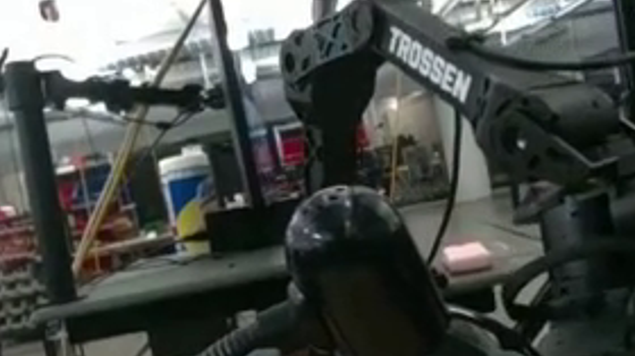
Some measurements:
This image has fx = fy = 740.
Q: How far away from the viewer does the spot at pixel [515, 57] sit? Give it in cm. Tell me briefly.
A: The spot at pixel [515, 57] appears at a camera distance of 47.9 cm.
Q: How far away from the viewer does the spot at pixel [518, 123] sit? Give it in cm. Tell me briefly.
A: The spot at pixel [518, 123] appears at a camera distance of 45.2 cm.
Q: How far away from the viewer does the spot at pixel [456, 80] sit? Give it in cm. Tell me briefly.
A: The spot at pixel [456, 80] appears at a camera distance of 49.8 cm.
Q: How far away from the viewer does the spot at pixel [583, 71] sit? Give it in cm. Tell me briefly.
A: The spot at pixel [583, 71] appears at a camera distance of 46.9 cm.
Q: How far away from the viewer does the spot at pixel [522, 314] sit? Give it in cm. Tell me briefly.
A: The spot at pixel [522, 314] appears at a camera distance of 45.0 cm.
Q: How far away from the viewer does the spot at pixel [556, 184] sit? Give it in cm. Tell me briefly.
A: The spot at pixel [556, 184] appears at a camera distance of 44.1 cm.
